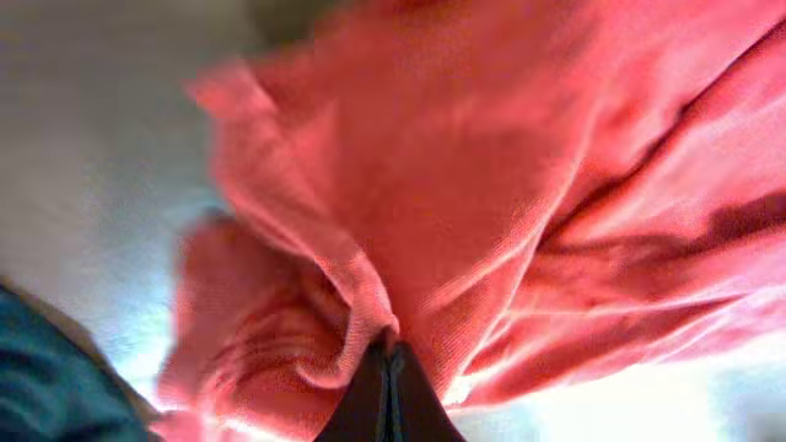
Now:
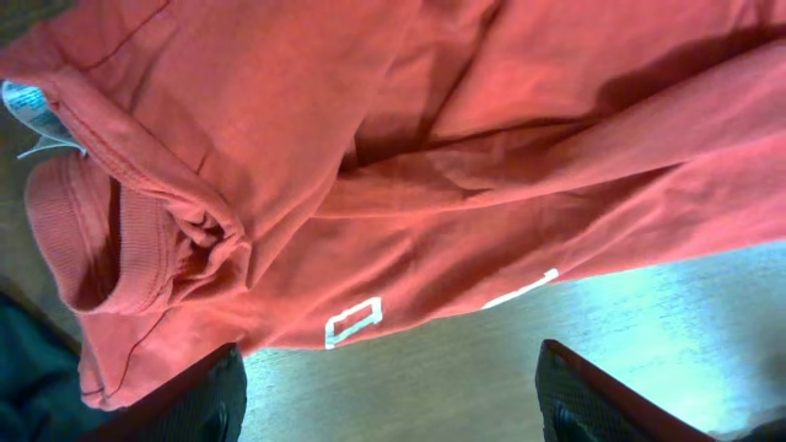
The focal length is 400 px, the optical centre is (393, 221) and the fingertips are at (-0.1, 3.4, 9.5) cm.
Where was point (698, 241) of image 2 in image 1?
[747, 348]
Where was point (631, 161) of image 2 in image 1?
[731, 287]
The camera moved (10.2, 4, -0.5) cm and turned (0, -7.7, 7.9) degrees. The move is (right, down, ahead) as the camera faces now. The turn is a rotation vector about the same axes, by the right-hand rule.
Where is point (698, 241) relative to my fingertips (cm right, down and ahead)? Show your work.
Match in image 1: (747, 348)
Lens distortion: small
Corrected for the turn = (747, 348) rotated by (0, 7.7, -7.9) degrees = (874, 306)
Parallax in x = 874 - 698 = 176 px
Pixels from centre = 874 - 393 = 481 px
Depth = (focal length * move right - pixels from centre * move ahead) / parallax = (400 * 10.2 - 481 * (-0.5)) / 176 = (4080 - (-240.5)) / 176 = 4320.5 / 176 = 24.5 cm
Right of the camera ~ 18.9 cm
Down from the camera ~ 1.2 cm
Offset = (right, down, depth) - fingertips = (18.9, 1.2, 24.5) - (-0.1, 3.4, 9.5) = (19.0, -2.2, 15.0) cm
Between the fingers? no
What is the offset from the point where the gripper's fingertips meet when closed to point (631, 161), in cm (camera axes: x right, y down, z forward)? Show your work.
Match in image 1: (731, 287)
Lens distortion: small
Corrected for the turn = (731, 287) rotated by (0, 7.7, -7.9) degrees = (843, 239)
Parallax in x = 843 - 631 = 212 px
Pixels from centre = 843 - 393 = 450 px
Depth = (focal length * move right - pixels from centre * move ahead) / parallax = (400 * 10.2 - 450 * (-0.5)) / 212 = (4080 - (-225)) / 212 = 4305 / 212 = 20.3 cm
Right of the camera = (x - centre x) * depth / focal length = (631 - 393) * 20.3 / 400 = 12.1 cm
Down from the camera = (y - centre y) * depth / focal length = (161 - 221) * 20.3 / 400 = -3.0 cm
Offset = (right, down, depth) - fingertips = (12.1, -3.0, 20.3) - (-0.1, 3.4, 9.5) = (12.2, -6.4, 10.8) cm
Between the fingers? no
